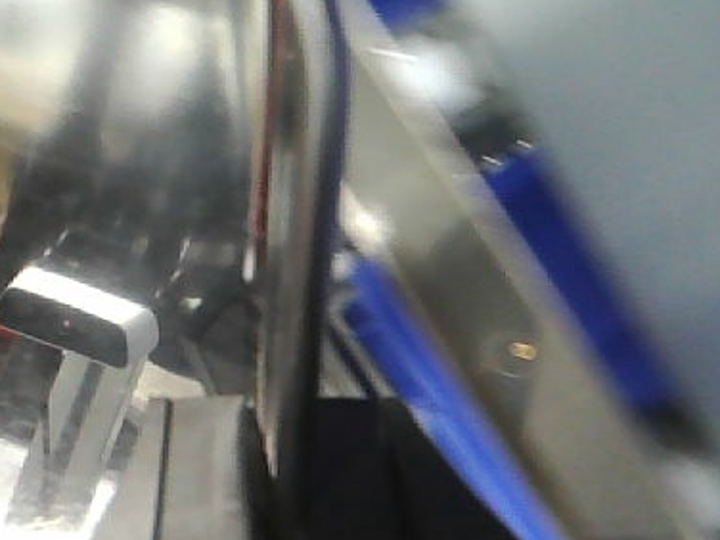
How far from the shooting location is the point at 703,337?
0.294 meters

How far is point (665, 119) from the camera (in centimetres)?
30.7

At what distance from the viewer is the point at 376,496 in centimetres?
9.4

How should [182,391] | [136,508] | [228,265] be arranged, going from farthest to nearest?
[182,391] → [228,265] → [136,508]

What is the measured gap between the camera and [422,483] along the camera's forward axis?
93 mm

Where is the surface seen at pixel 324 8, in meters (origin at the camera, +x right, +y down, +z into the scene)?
(-0.004, -0.030, 0.109)

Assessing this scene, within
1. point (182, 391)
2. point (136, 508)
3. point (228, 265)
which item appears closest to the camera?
point (136, 508)

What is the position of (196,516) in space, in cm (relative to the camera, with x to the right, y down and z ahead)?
(-1.5, 2.3, 8.8)

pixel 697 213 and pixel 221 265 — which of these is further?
pixel 697 213

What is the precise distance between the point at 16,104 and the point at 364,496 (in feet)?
0.540

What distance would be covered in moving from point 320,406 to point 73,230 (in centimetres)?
16.0

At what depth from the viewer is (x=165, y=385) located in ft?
0.855

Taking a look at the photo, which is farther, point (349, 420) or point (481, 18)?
point (481, 18)

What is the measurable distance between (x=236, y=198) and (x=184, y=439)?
1.80 inches

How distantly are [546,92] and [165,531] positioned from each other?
24.7cm

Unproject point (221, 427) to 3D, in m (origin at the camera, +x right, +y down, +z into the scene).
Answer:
(-0.015, 0.017, 0.101)

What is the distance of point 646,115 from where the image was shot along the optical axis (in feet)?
1.008

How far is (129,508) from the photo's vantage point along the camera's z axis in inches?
3.53

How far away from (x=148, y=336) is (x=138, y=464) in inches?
5.72

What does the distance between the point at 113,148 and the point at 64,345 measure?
0.258 ft

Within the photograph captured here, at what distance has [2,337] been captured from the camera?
10.70 inches

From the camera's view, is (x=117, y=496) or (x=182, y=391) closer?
(x=117, y=496)

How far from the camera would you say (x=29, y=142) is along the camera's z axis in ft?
0.752
